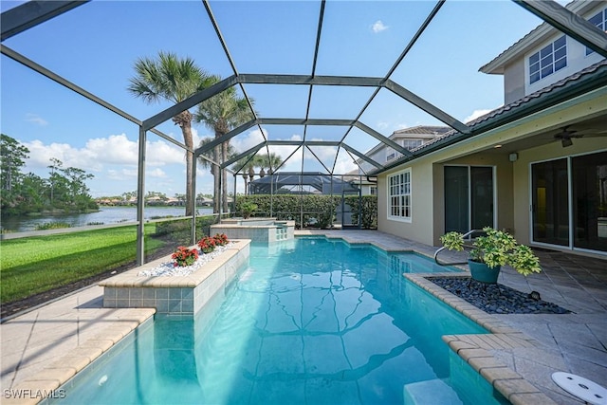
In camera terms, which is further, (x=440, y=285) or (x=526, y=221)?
(x=526, y=221)

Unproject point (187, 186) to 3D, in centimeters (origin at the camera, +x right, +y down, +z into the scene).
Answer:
(-405, -56, 921)

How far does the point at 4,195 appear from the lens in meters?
2.91

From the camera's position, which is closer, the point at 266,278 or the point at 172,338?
the point at 172,338

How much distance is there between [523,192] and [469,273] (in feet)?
16.8

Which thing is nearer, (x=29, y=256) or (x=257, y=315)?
(x=257, y=315)

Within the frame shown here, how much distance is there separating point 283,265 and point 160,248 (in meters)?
3.47

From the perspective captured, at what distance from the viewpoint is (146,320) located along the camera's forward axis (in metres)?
3.39

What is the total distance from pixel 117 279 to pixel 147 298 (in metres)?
0.55

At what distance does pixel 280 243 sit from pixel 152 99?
717cm

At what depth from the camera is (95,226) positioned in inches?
159

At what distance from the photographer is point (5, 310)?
339 centimetres

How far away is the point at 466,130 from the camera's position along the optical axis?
6.02m

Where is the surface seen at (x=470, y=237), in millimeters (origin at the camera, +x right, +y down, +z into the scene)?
(5595, 1173, 8828)

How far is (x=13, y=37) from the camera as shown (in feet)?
9.05

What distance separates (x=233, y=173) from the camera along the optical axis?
1361 cm

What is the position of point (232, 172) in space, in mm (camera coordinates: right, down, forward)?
(-3588, -1541, 13414)

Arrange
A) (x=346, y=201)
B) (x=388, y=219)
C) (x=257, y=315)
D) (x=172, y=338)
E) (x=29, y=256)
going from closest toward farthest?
(x=172, y=338), (x=257, y=315), (x=29, y=256), (x=388, y=219), (x=346, y=201)

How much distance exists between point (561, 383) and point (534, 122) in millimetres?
4537

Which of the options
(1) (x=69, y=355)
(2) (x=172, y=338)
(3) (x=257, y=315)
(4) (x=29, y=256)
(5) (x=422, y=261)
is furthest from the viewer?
(5) (x=422, y=261)

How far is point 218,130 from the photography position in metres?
12.9

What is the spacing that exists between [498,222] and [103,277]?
10808mm

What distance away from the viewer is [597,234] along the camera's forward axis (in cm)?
626
